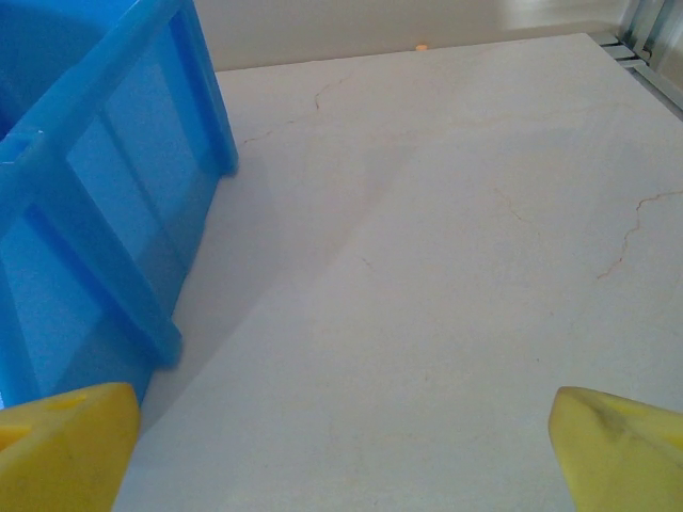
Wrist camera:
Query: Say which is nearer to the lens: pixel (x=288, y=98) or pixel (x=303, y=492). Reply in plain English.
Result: Pixel (x=303, y=492), by the look of it.
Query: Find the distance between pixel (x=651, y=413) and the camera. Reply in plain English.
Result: It's about 77 mm away.
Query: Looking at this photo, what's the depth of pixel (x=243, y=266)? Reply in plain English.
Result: Depth: 224 mm.
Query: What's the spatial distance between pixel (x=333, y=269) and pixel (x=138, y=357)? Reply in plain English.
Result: The distance is about 98 mm.
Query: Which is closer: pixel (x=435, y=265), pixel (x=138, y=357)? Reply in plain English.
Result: Should be pixel (x=138, y=357).
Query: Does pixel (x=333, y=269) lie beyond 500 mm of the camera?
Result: No.
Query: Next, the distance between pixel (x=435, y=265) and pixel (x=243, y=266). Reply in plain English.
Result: Approximately 101 mm.
